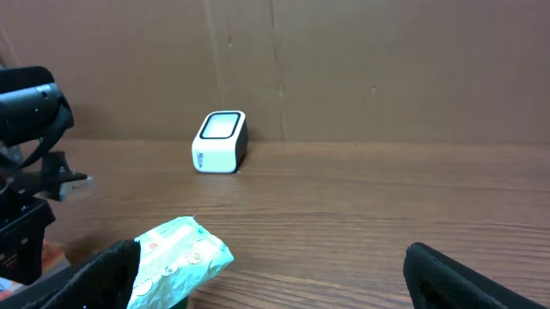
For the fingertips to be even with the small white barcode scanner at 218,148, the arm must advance 40 cm.
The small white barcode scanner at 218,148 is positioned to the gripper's left.
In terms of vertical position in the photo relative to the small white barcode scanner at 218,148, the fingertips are further down.
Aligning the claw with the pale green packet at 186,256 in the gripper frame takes 7 cm left and 9 cm down.
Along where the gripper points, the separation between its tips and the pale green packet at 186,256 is 9 cm.
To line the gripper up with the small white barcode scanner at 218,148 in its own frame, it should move 10 cm left and 14 cm down.
